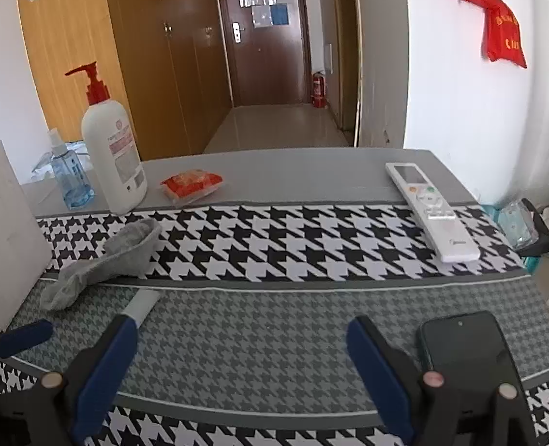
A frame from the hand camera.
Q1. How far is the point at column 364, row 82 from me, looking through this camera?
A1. 1.682 m

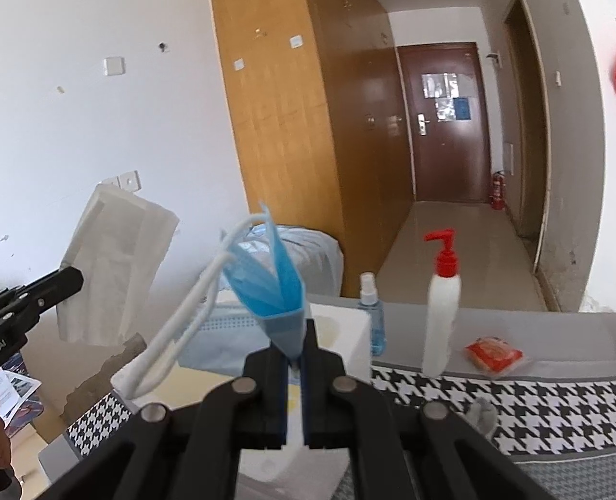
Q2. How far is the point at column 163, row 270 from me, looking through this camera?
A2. 1.209 m

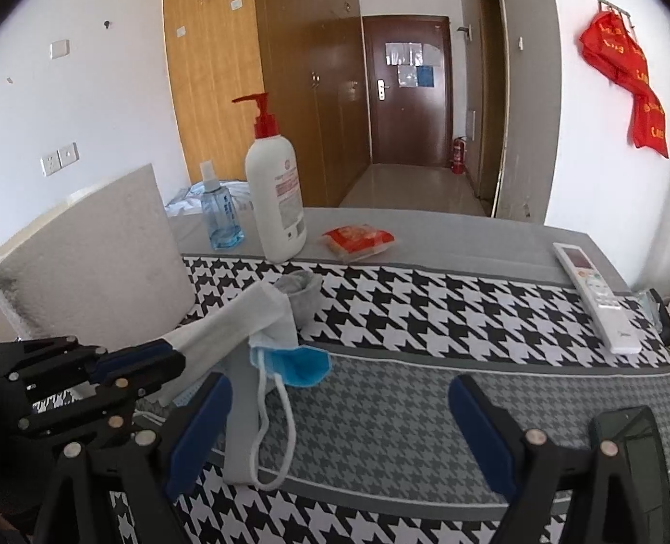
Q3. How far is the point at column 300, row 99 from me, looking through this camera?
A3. 1.528 m

